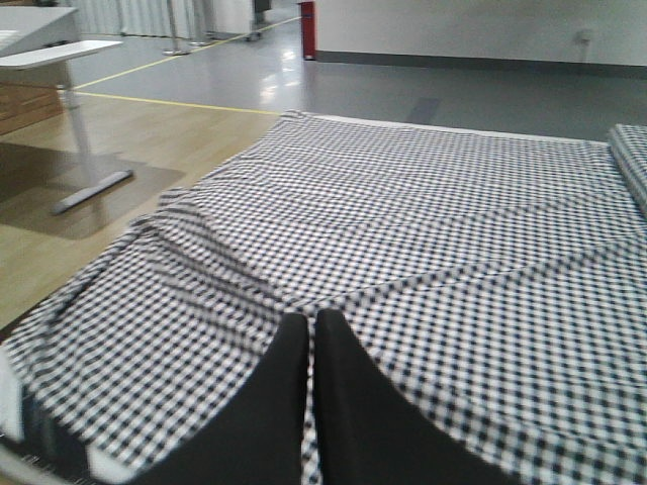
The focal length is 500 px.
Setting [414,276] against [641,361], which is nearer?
[641,361]

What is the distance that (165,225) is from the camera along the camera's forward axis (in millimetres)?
1091

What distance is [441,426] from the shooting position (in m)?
0.62

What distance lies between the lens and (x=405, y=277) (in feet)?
2.91

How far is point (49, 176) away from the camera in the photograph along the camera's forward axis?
2.70 metres

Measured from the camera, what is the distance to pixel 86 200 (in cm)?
241.9

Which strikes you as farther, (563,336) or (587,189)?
(587,189)

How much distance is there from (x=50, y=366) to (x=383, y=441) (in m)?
0.79

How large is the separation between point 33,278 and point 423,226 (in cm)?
150.2

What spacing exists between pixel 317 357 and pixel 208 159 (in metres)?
2.87

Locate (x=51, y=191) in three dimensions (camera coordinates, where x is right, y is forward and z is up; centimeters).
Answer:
(-131.1, 252.3, 15.0)

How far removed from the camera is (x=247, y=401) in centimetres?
7.9

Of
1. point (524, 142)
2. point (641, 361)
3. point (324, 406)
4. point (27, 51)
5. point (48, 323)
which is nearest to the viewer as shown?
point (324, 406)

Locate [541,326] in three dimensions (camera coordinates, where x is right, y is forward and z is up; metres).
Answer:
(0.355, 0.779, -0.164)

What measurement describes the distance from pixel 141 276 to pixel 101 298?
0.08 m

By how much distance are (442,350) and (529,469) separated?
7.99 inches

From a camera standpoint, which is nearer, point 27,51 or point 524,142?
point 524,142

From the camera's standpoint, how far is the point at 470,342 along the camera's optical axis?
753mm

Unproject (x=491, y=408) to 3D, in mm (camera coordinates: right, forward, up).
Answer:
(233, 650, -243)

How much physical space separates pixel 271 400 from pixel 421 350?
0.70 meters

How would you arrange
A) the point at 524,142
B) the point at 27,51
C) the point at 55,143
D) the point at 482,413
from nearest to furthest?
the point at 482,413
the point at 524,142
the point at 27,51
the point at 55,143

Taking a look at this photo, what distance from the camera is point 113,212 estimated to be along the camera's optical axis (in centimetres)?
230.6

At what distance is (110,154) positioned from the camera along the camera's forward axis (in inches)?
117.91
